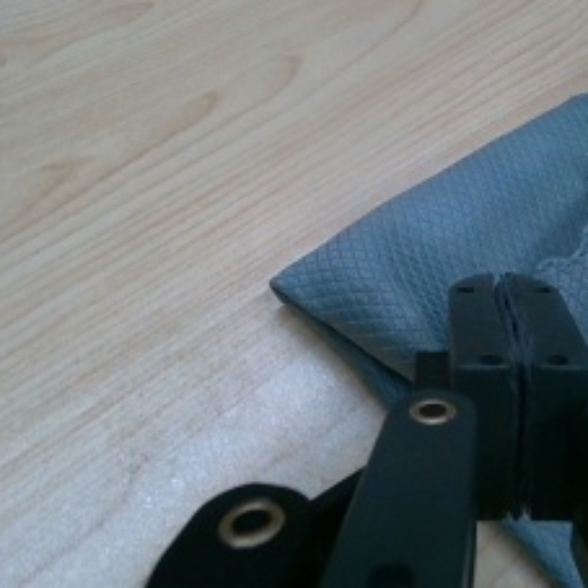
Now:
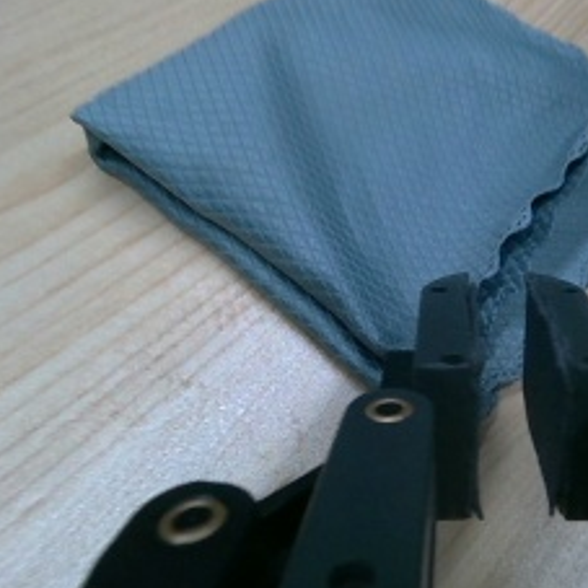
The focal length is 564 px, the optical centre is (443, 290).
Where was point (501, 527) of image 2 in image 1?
out of view
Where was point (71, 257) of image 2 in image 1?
hidden
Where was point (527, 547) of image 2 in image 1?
out of view
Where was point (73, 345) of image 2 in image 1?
out of view
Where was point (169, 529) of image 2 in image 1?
on the gripper
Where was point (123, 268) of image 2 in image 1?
hidden
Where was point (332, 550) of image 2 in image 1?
on the gripper
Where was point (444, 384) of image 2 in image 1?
on the gripper
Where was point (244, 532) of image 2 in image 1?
on the gripper
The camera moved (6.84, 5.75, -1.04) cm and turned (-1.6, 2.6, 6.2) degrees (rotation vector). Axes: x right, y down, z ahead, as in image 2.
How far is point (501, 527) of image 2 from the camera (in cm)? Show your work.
Same point in image 1: out of view, so can't triangulate
Depth by eye ≈ 10.7 cm
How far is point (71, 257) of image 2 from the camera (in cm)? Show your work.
Same point in image 1: hidden, so can't triangulate
Depth by eye ≈ 12.9 cm
